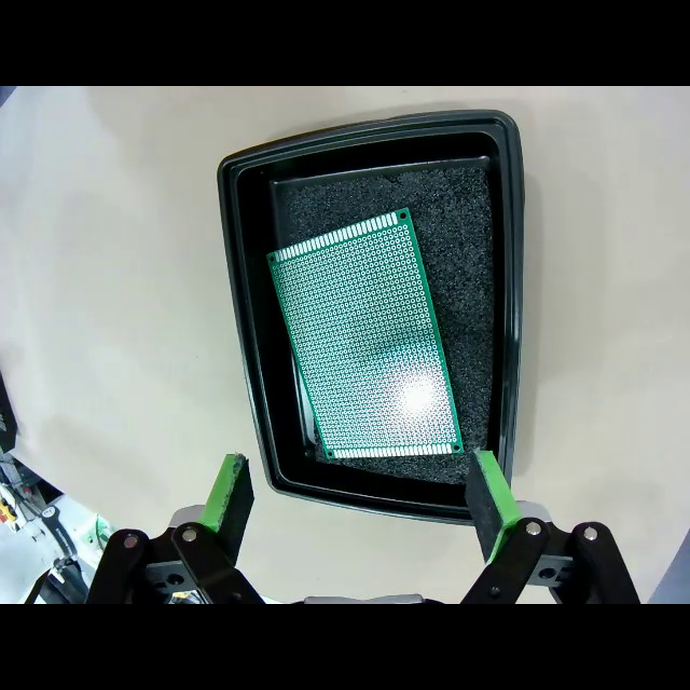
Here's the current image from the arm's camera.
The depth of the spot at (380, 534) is 239 mm.
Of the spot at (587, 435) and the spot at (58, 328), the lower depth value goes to the spot at (587, 435).
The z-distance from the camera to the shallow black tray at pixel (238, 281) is 188 mm.
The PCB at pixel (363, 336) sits 191 mm from the camera.
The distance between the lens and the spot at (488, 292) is 164 mm.
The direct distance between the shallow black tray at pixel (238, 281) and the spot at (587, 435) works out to 194 mm.
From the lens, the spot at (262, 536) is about 288 mm away.
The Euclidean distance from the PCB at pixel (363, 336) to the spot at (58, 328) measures 339 mm.
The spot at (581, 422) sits 168 mm from the camera.
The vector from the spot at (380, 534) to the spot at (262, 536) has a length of 107 mm.
